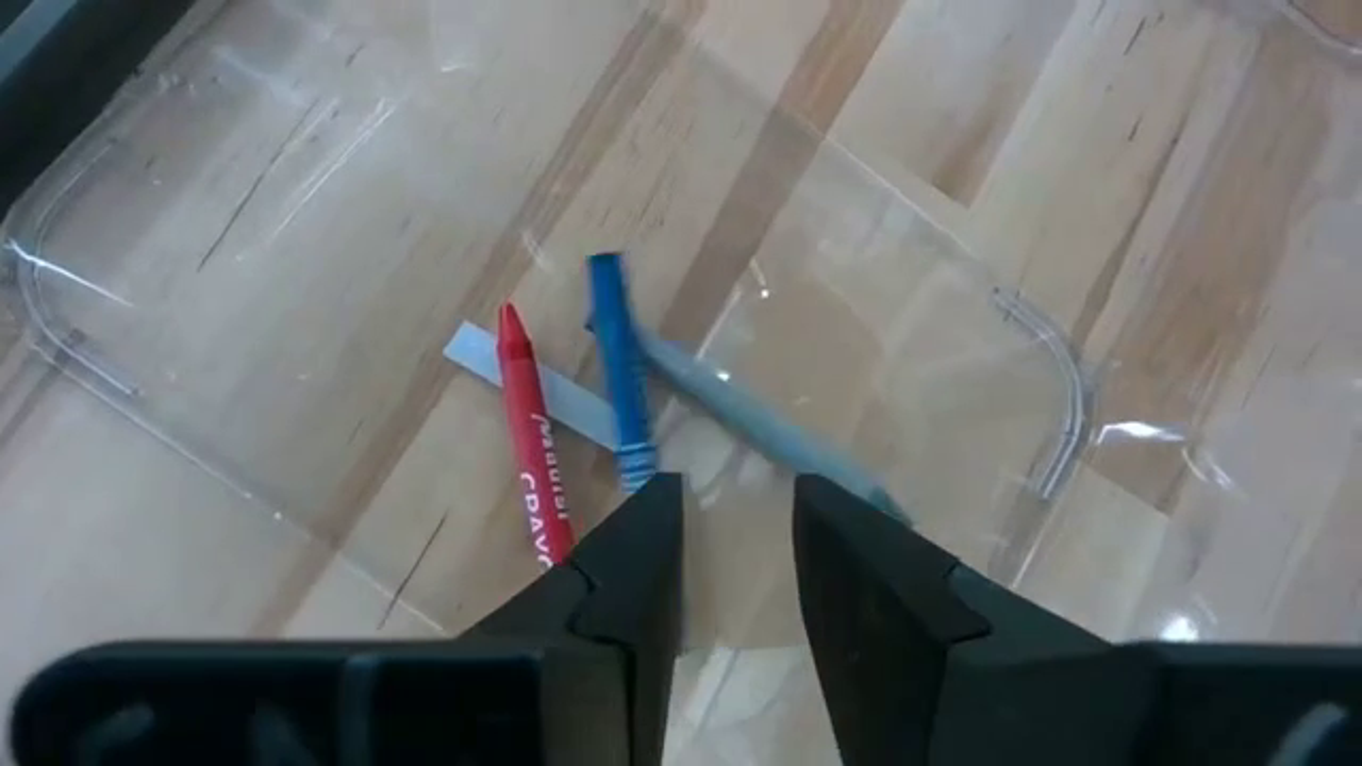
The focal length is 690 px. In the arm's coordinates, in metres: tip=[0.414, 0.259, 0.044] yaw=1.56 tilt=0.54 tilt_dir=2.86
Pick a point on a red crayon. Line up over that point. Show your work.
Red crayon: at (526, 413)
Where the gripper would land: (695, 508)
Error right in the picture ~ -0.038 m
Error up in the picture ~ 0.021 m
Picture right, in the arm's axes = (cos(yaw), sin(yaw)) = (cos(1.56), sin(1.56)) = (0.011, 1.000)
Picture up, in the arm's axes = (-sin(yaw), cos(yaw)) = (-1.000, 0.011)
Move = error right * picture right + error up * picture up = -0.038 * (0.011, 1.000) + 0.021 * (-1.000, 0.011) = (-0.021, -0.038) m
Goal = tip + move = (0.414, 0.259) + (-0.021, -0.038) = (0.393, 0.221) m
Length of the move = sqrt((-0.021)**2 + (-0.038)**2) = 0.043 m
Lined up already (within 0.02 m)? 0.043 >= 0.02, so no
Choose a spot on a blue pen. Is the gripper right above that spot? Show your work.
Blue pen: at (635, 454)
Where the gripper would land: (695, 508)
Error right in the picture ~ -0.014 m
Error up in the picture ~ 0.013 m
Picture right, in the arm's axes = (cos(yaw), sin(yaw)) = (cos(1.56), sin(1.56)) = (0.011, 1.000)
Picture up, in the arm's axes = (-sin(yaw), cos(yaw)) = (-1.000, 0.011)
Move = error right * picture right + error up * picture up = -0.014 * (0.011, 1.000) + 0.013 * (-1.000, 0.011) = (-0.013, -0.014) m
Goal = tip + move = (0.414, 0.259) + (-0.013, -0.014) = (0.401, 0.245) m
Length of the move = sqrt((-0.013)**2 + (-0.014)**2) = 0.019 m
Lined up (within 0.02 m)? 0.019 < 0.02, so yes
